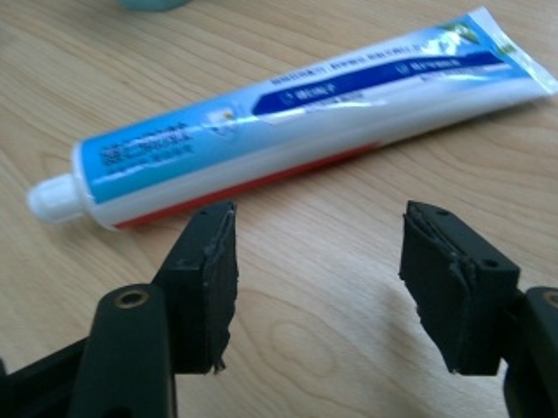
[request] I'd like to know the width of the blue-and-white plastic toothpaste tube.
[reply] About 3.6 cm
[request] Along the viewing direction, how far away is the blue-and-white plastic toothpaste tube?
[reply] About 13.9 cm
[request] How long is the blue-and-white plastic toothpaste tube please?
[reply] About 21.4 cm
